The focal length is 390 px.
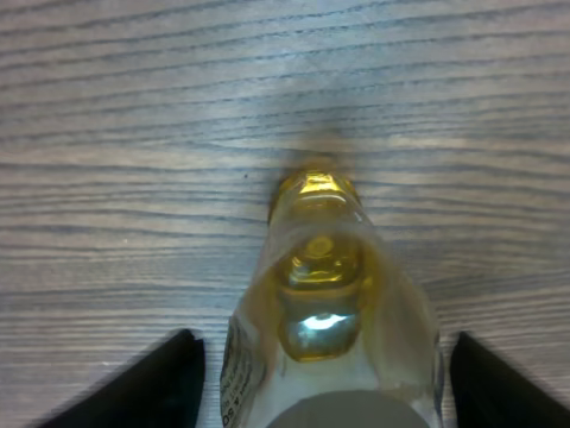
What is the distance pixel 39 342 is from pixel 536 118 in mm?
279

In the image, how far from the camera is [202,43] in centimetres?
17.6

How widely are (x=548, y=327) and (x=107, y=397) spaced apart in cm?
22.2

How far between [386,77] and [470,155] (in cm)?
5.6

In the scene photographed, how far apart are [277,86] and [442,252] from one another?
0.381 feet

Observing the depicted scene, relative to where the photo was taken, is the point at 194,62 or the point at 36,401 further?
the point at 36,401

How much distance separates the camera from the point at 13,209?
19.9cm

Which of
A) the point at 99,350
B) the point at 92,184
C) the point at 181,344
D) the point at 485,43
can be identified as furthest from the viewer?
the point at 99,350

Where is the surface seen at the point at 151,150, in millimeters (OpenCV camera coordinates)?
(-63, -30, 188)

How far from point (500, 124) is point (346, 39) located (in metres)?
0.084

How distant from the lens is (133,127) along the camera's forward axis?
0.612 ft

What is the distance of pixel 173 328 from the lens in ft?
0.689

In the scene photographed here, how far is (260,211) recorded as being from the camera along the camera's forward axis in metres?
0.193

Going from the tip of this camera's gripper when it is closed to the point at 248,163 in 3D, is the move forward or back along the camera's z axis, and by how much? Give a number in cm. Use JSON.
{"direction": "forward", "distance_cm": 9.3}

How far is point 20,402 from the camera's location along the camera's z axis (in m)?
0.225

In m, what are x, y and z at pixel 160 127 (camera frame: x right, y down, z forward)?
(-0.057, -0.040, 0.186)

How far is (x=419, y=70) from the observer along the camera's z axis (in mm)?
173

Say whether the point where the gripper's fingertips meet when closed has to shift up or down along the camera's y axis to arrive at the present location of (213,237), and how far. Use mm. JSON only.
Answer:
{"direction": "up", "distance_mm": 22}

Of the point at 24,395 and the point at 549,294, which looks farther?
the point at 24,395

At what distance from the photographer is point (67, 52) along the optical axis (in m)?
0.180

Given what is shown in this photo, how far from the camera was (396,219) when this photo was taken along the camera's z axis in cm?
19.0

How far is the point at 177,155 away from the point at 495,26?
0.159 m

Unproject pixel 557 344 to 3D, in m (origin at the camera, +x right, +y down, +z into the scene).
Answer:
(0.152, 0.073, 0.201)

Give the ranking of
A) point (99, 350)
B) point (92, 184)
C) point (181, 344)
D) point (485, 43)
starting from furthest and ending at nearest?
point (99, 350), point (92, 184), point (485, 43), point (181, 344)

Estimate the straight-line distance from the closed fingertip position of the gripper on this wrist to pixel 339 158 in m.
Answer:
0.110

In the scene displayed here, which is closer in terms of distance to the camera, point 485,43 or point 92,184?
point 485,43

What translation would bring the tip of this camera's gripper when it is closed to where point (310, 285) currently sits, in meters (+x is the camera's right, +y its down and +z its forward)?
(-0.001, -0.017, -0.001)
